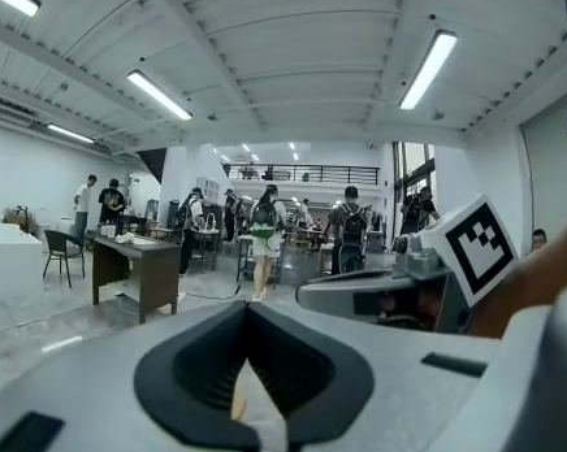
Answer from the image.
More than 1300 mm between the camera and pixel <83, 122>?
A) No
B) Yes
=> B)
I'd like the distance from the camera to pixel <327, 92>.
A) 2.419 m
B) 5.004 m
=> A)
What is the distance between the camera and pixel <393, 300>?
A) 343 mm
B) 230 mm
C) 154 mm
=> C)
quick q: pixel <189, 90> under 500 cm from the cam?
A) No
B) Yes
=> B)
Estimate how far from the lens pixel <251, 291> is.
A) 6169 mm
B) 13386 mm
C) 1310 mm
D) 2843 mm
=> D)
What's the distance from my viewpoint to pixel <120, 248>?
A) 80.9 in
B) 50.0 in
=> B)
